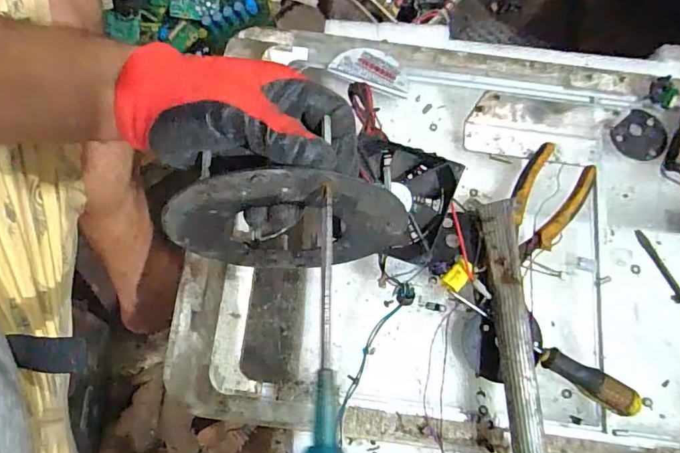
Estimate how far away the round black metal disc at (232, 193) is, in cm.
34.8
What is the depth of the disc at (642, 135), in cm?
47.6
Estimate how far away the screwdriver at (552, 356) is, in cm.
41.1
